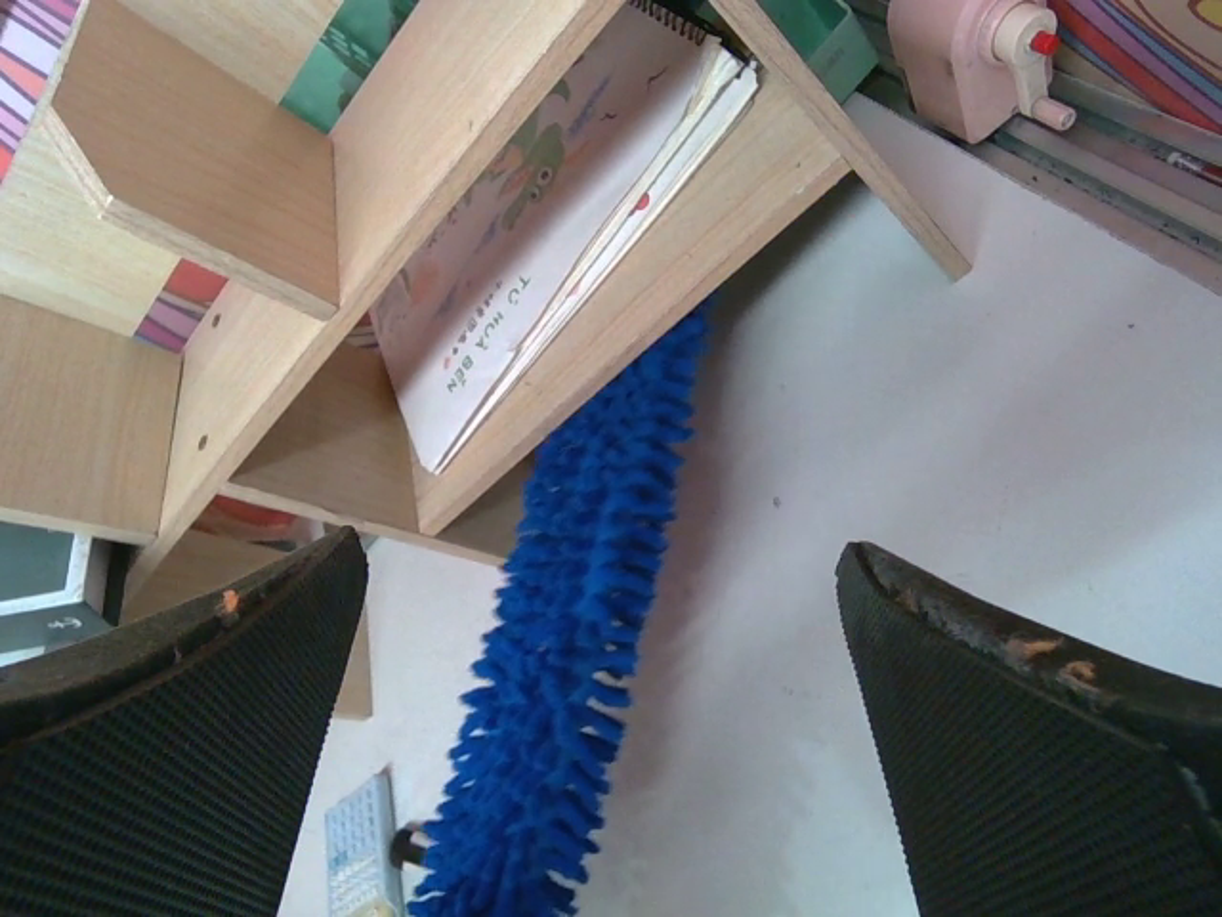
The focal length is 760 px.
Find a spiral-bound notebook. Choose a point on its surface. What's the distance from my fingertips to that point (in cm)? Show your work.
Where the fingertips would meet: pixel (601, 555), depth ≈ 14.9 cm
Spiral-bound notebook: pixel (646, 104), depth ≈ 38.4 cm
Forward = object depth - fingertip depth = 38.4 - 14.9 = 23.5 cm
Right of the fingertips ≈ 2.1 cm
Down from the fingertips ≈ -20.3 cm
Total distance = √(forward² + right² + down²) = √(23.5² + 2.1² + (-20.3)²) = 31.1 cm
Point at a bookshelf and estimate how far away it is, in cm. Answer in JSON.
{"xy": [270, 415], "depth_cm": 35.7}
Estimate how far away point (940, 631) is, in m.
0.11
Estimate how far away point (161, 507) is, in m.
0.41
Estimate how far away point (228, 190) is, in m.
0.31
